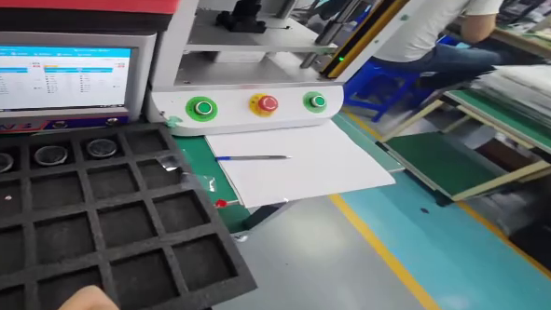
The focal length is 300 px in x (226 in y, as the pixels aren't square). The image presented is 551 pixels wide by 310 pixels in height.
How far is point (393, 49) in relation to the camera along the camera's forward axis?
1.55 m

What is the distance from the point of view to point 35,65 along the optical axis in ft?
0.89

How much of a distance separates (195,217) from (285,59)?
486 mm

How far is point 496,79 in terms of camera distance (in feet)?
4.94

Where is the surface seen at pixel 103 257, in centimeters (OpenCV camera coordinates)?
(-17.5, 14.3, 29.7)

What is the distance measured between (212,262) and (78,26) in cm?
38.4

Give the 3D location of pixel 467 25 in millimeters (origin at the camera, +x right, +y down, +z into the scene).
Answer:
(783, -751, 1512)

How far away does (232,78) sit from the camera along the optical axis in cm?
57.0

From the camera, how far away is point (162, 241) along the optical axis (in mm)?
333

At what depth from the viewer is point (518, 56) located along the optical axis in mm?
2301

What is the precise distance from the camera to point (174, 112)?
0.46 m

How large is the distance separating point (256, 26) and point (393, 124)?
1.74 metres

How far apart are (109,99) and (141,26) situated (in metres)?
0.15

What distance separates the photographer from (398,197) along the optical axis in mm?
1602

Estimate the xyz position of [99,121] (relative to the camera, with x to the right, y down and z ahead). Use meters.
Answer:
(-0.271, -0.063, 0.410)

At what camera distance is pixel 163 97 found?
1.474 feet
